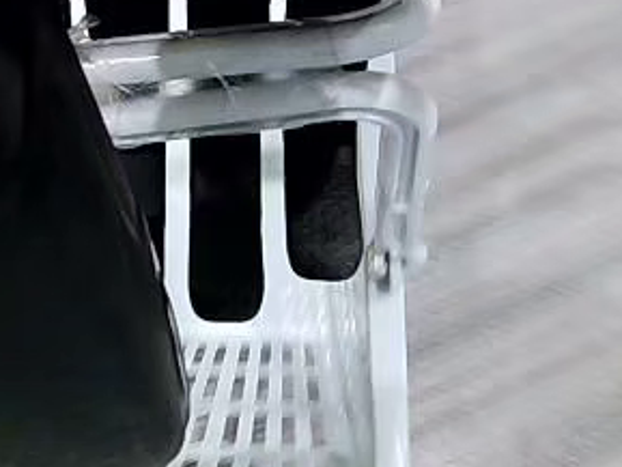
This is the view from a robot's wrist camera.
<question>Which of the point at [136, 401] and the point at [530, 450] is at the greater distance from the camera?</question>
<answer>The point at [530, 450]</answer>
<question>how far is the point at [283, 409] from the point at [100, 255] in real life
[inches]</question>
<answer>Roughly 10.8 inches</answer>
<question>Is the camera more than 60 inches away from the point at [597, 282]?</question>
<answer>No</answer>
